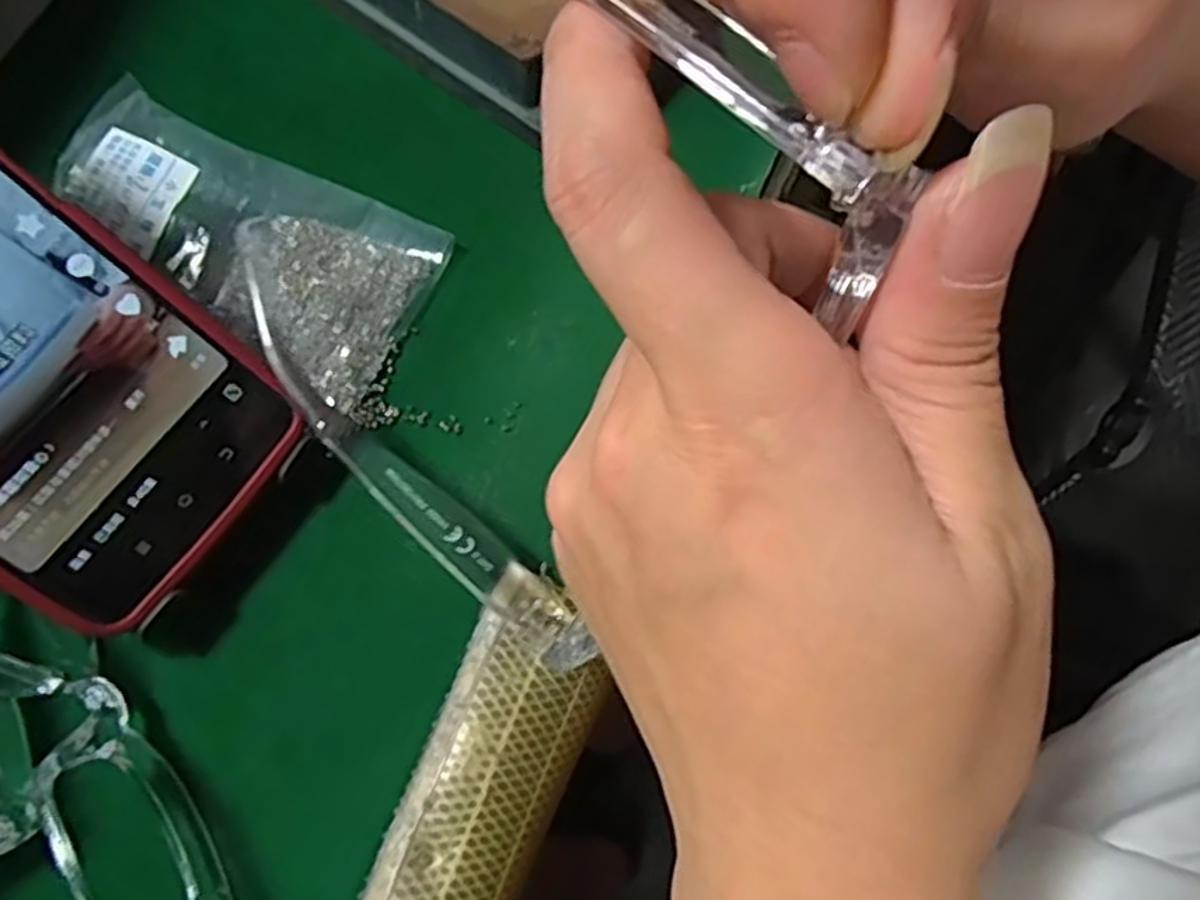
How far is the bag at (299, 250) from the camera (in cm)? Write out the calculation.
Edge pixels: (71, 138), (406, 329)
Actual size ≈ 12.0 cm
Size in the image = √((406 − 71)² + (329 − 138)²) = 386 px
Focal length ≈ 860 px
Distance = focal length × actual size ÷ size in the image = 860 × 12.0 ÷ 386 = 26.7 cm
